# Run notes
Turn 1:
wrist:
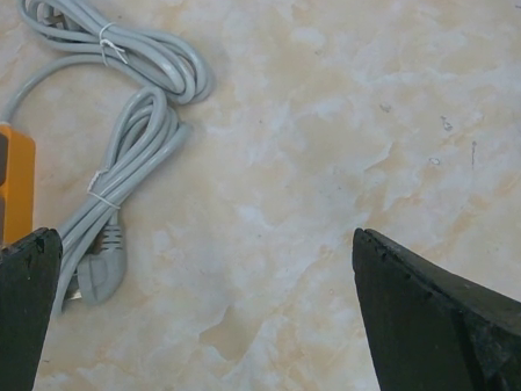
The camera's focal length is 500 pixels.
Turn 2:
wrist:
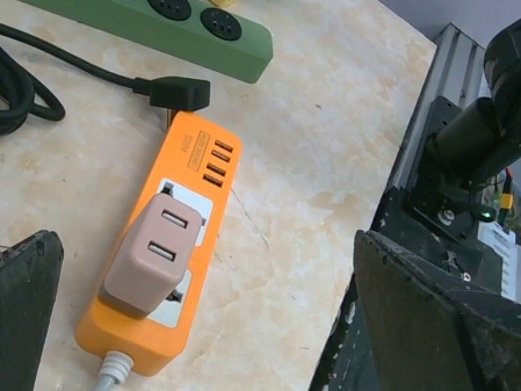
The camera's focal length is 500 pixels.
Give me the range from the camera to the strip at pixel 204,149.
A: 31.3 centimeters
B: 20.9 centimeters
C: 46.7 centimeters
A
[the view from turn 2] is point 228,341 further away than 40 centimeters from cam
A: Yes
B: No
B
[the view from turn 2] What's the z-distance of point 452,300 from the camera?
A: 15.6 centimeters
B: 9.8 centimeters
B
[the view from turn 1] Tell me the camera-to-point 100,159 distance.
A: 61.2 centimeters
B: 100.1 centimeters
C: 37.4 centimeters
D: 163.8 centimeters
C
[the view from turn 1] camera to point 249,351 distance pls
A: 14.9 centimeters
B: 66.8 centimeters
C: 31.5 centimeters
C
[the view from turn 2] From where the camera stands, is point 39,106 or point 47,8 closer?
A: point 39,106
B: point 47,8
A
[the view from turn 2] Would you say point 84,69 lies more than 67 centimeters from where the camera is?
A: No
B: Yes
A
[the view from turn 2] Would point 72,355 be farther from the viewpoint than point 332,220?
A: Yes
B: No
B
